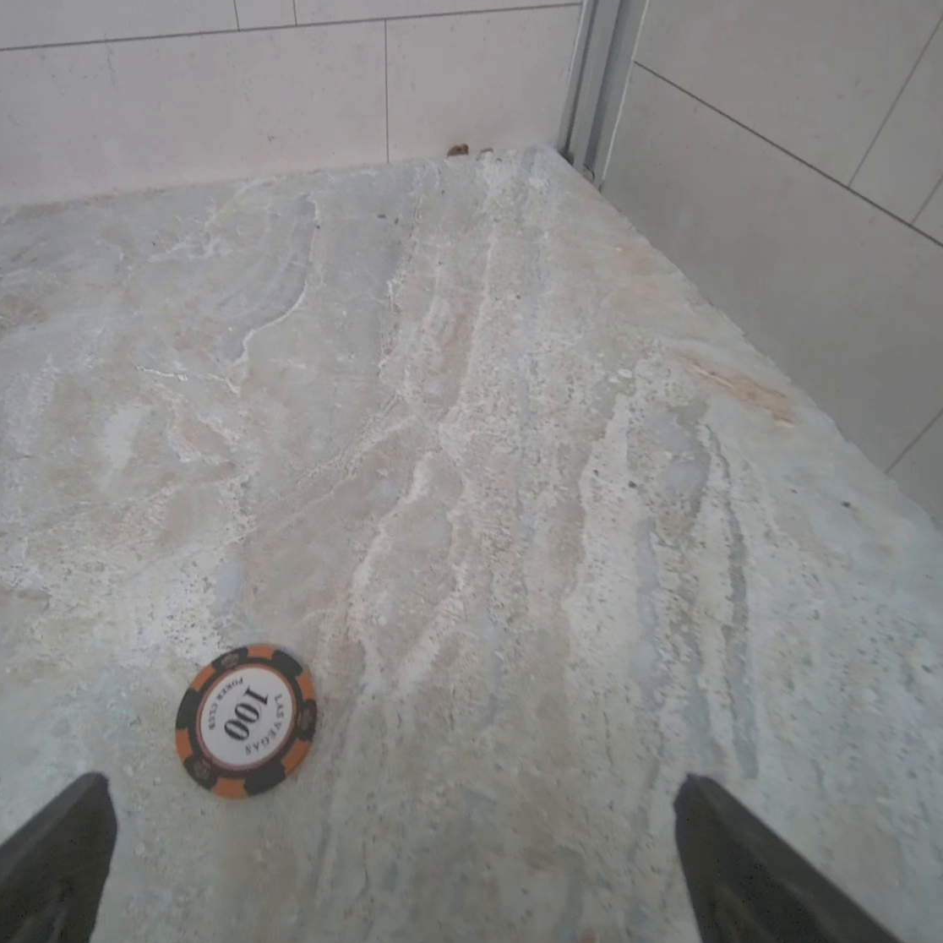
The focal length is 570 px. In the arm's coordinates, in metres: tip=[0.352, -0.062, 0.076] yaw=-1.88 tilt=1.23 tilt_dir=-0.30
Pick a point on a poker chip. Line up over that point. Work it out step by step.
Poker chip: pixel (249, 711)
Where the gripper would land: (399, 888)
Offset right in the picture: about -0.044 m
Offset up in the picture: about 0.040 m
Picture right, in the arm's axes = (cos(yaw), sin(yaw)) = (cos(-1.88), sin(-1.88)) = (-0.304, -0.953)
Picture up, in the arm's axes = (-sin(yaw), cos(yaw)) = (0.953, -0.304)
Move = offset right * picture right + offset up * picture up = -0.044 * (-0.304, -0.953) + 0.040 * (0.953, -0.304) = (0.051, 0.030) m
Goal = tip + move = (0.352, -0.062) + (0.051, 0.030) = (0.403, -0.032) m
Distance to move = sqrt(0.051^2 + 0.030^2) = 0.059 m
Lined up to begin with (within 0.02 m)? 0.059 >= 0.02, so no
